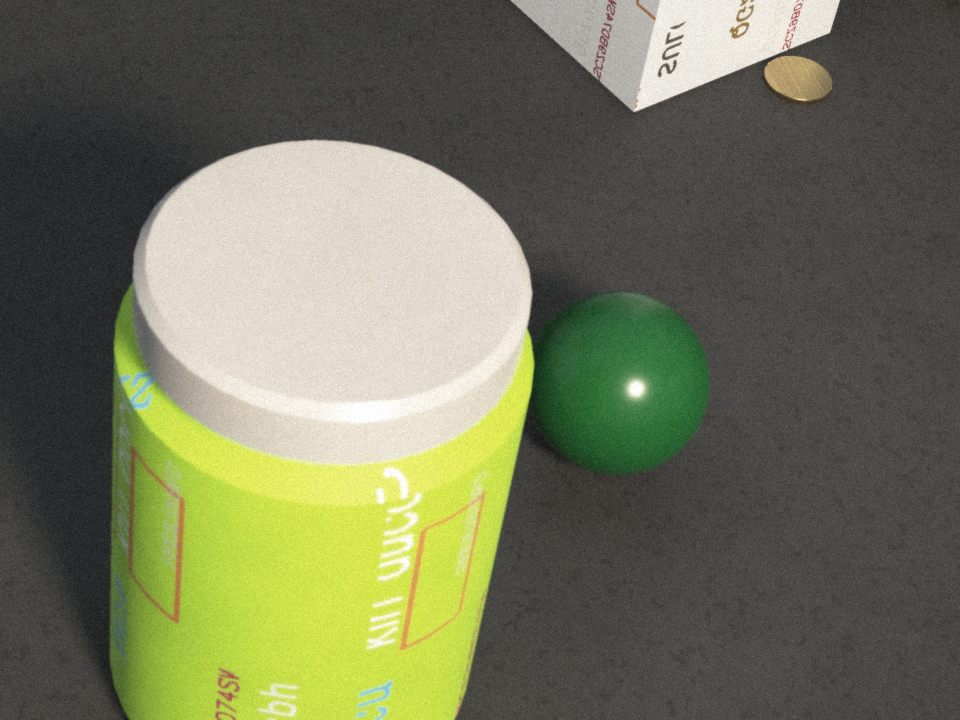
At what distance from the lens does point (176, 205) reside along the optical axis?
383 millimetres

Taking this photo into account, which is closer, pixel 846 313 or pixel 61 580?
pixel 61 580

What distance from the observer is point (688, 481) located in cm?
51.4

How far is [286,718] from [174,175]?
0.646 feet

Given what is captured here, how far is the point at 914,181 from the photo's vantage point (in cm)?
60.3

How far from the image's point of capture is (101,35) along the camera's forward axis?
600 millimetres

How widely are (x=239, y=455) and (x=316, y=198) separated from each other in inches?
2.03

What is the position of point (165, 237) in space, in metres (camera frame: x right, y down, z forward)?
(-0.055, -0.021, 0.377)

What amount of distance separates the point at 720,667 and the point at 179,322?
171 millimetres

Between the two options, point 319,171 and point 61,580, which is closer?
point 319,171

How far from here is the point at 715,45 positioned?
2.000ft

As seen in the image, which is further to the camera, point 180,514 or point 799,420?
point 799,420

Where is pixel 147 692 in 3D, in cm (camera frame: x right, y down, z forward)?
(-6.5, 6.5, 42.6)

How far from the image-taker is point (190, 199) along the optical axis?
0.384 meters

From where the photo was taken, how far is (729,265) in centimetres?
56.9

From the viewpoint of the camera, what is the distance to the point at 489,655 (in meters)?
0.472

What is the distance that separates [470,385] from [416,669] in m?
0.074
